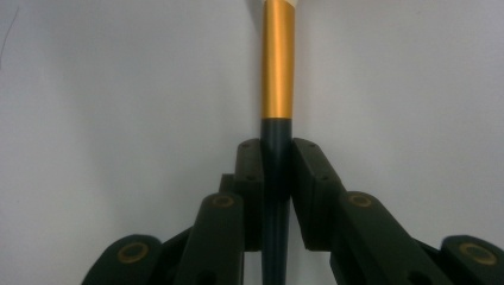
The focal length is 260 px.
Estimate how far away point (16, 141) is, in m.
0.120
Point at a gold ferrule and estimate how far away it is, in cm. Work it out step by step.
Location: (279, 65)
Edges: (263, 59), (294, 59)
Span in pixels = 294 − 263 = 31 px
Actual span ≈ 1.1 cm
Distance from the camera = focal length × actual span / span in pixels = 260 × 1.1 / 31 = 9.2 cm
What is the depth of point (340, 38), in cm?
11.9
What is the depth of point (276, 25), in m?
0.086
